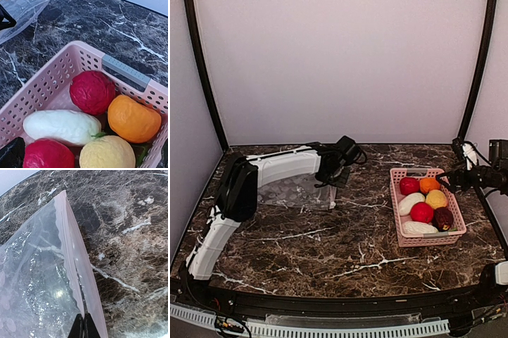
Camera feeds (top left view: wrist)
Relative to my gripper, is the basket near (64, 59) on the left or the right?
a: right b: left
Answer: b
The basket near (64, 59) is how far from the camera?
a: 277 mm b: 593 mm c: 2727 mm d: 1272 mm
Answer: a
